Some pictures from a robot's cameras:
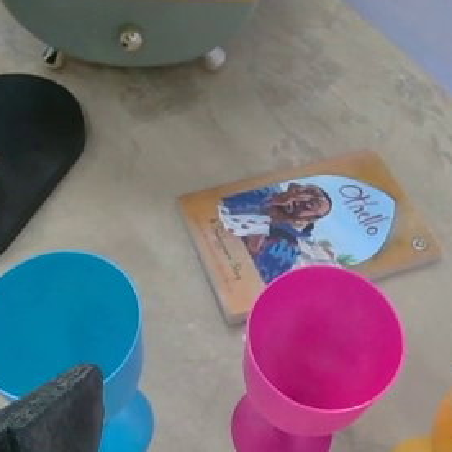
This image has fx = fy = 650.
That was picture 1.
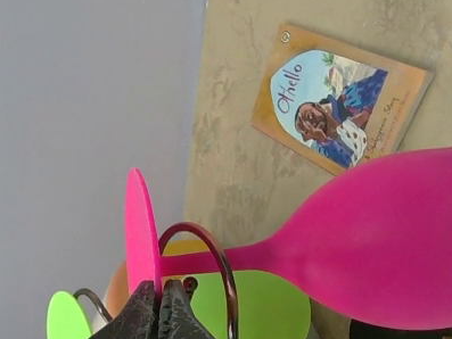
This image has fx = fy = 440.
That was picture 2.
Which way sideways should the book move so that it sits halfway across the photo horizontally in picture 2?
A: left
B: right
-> A
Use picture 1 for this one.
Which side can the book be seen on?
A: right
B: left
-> A
